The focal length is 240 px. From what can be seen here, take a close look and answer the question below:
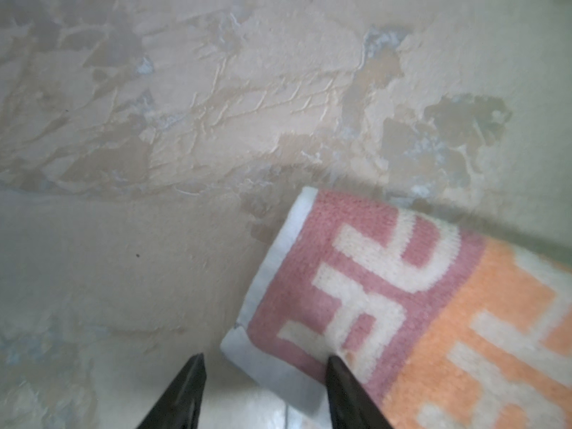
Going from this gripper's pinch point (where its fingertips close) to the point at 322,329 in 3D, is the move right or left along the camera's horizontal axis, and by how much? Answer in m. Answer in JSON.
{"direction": "right", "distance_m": 0.023}

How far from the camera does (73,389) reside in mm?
98

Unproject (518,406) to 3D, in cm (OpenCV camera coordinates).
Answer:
(8.4, 6.5, 9.8)

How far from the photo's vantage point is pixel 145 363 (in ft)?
0.331

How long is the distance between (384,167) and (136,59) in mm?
124

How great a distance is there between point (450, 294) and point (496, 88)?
0.091 metres

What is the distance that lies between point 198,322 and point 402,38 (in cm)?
15.2

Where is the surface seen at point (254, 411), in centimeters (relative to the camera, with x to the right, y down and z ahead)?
(-1.4, 7.8, 10.4)

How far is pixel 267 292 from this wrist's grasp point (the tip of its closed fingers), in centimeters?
1.9

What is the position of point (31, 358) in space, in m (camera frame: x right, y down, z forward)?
(-0.112, 0.060, 0.097)

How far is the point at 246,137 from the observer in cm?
10.7

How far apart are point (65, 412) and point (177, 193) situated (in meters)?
0.100

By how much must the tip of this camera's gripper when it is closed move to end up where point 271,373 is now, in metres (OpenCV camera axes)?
(0.003, 0.011, 0.003)

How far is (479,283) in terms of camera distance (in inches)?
3.70

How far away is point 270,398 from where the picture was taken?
105 millimetres

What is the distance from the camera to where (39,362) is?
0.097 metres

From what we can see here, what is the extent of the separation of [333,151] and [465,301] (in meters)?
0.073

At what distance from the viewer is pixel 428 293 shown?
0.308 feet

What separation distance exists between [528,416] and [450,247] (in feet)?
0.214

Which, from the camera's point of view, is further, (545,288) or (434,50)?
(434,50)

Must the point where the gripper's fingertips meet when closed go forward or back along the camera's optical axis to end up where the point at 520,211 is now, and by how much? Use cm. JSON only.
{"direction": "forward", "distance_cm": 2.0}

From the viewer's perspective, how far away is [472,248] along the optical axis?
93 millimetres

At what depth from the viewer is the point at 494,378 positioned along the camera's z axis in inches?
3.79

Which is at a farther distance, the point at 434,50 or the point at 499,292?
the point at 434,50
